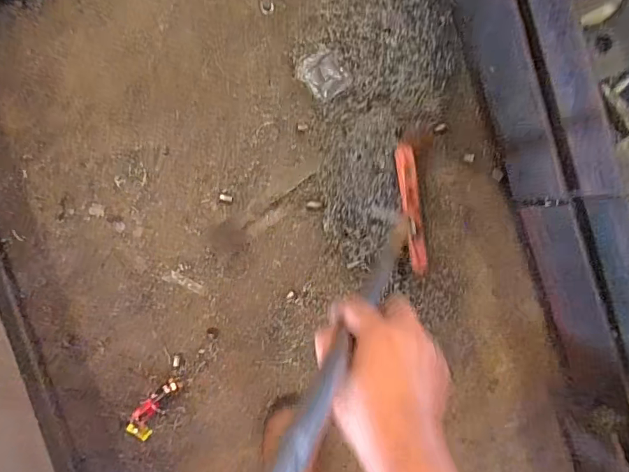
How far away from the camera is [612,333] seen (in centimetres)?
72.9

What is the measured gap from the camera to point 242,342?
0.896 metres

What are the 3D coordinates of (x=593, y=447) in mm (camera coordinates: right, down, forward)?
(600, 454, 969)

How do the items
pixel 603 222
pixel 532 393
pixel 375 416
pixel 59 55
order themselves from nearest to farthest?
pixel 375 416 → pixel 603 222 → pixel 59 55 → pixel 532 393

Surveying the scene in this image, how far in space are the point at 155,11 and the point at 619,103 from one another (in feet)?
2.721

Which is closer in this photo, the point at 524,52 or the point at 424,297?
the point at 524,52

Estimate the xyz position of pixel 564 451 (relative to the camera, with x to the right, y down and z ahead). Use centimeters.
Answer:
(56.2, 48.6, 101.3)

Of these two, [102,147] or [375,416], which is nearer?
[375,416]

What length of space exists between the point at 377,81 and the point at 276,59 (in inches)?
8.00

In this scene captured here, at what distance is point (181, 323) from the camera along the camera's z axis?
0.887 m

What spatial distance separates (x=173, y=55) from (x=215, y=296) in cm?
48.3

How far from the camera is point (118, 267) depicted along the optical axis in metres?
0.879

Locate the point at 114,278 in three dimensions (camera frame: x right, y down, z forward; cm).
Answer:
(-40.3, 8.5, 88.1)

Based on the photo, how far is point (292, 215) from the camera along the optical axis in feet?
2.936

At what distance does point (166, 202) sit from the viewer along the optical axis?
87.1 cm

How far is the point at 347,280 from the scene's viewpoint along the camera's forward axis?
897 millimetres

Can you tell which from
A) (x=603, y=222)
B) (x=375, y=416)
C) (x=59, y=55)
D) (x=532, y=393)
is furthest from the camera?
(x=532, y=393)

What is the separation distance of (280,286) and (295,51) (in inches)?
18.43

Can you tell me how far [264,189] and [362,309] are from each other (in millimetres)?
571

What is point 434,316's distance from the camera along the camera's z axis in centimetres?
91.7

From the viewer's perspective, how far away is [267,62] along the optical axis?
0.876 m

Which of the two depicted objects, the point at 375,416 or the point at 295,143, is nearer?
the point at 375,416

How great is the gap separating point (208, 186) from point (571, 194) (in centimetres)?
63.9
